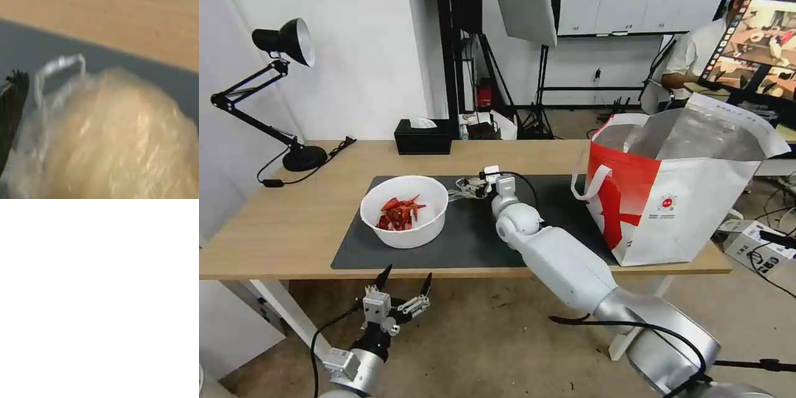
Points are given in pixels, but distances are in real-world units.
How far off is the point at column 81, row 12 from the point at column 101, row 22? Answer: 2.4 centimeters
In this picture, how far from the camera is the point at column 81, row 12? Answer: 24.9 centimeters
what depth is the point at column 186, row 55 at Answer: 20.9 centimeters
distance camera the point at column 8, row 56 Answer: 21.3 centimeters
